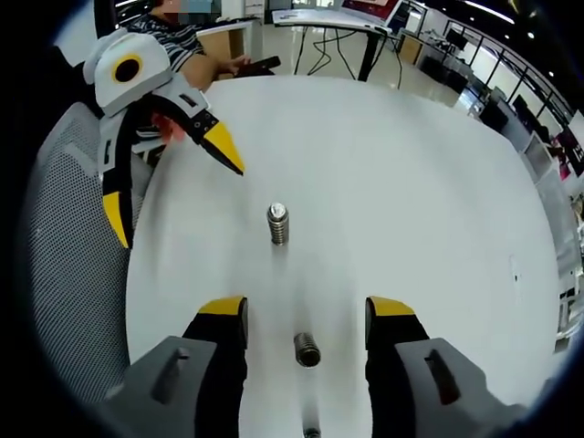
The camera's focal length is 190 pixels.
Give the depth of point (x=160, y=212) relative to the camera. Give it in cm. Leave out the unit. 18.7
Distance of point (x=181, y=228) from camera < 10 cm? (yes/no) No.
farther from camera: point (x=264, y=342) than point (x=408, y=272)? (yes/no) No.
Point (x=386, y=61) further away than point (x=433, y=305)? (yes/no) Yes.
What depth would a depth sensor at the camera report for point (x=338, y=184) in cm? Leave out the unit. 21.4
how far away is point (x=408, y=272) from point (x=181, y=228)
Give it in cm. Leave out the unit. 24.3
